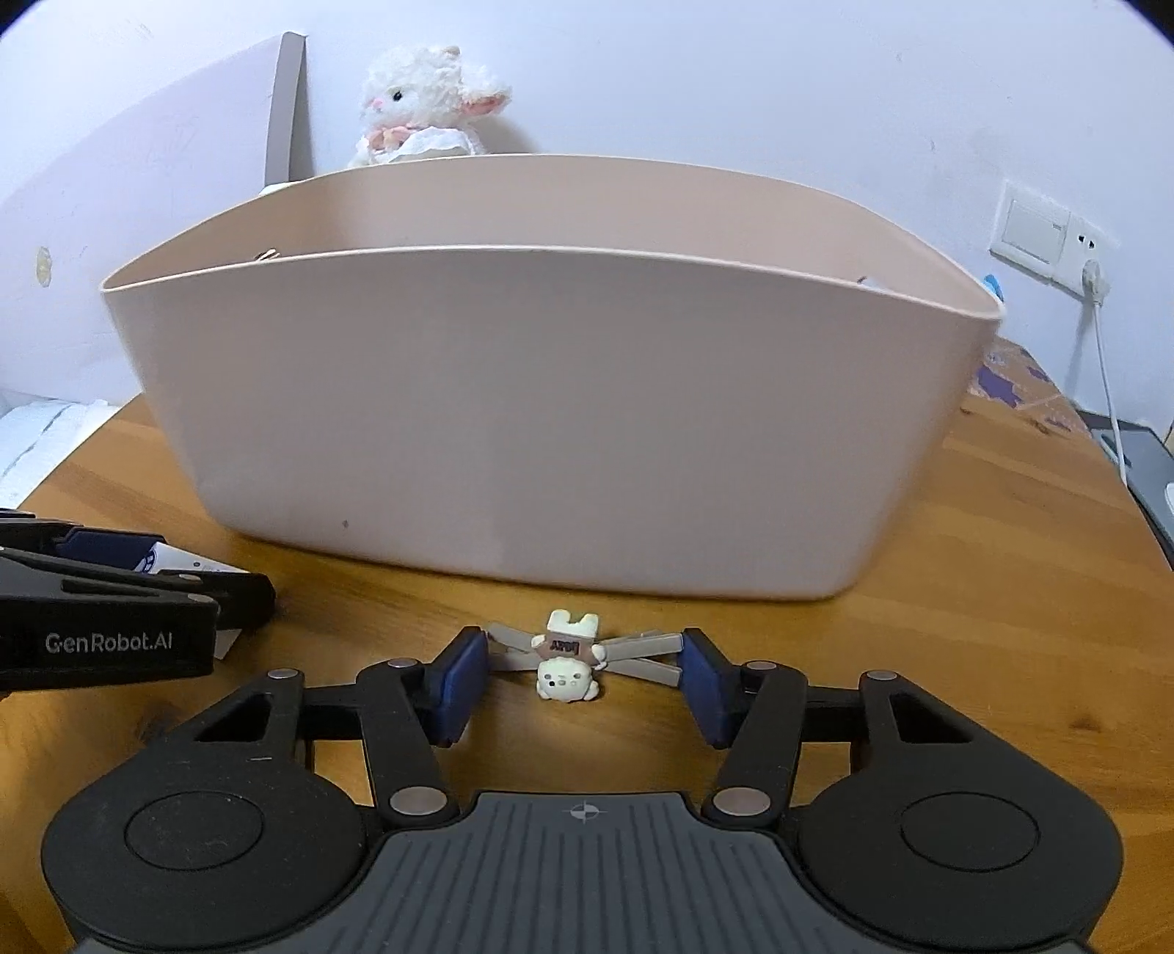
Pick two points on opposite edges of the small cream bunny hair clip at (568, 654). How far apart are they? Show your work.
True span ≈ 2.7 cm
Opposite edges: (565, 610), (572, 701)
Span in pixels = sqrt((572 - 565)^2 + (701 - 610)^2) = 91 px
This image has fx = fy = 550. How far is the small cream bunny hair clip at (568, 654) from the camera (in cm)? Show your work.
Depth = focal length * true span / span in pixels = 550 * 2.7 / 91 = 16.3 cm
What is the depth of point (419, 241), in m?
0.281
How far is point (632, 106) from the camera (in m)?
0.426
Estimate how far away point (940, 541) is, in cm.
21.4
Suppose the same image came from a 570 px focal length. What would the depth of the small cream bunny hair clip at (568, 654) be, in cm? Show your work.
Depth = focal length * true span / span in pixels = 570 * 2.7 / 91 = 16.9 cm
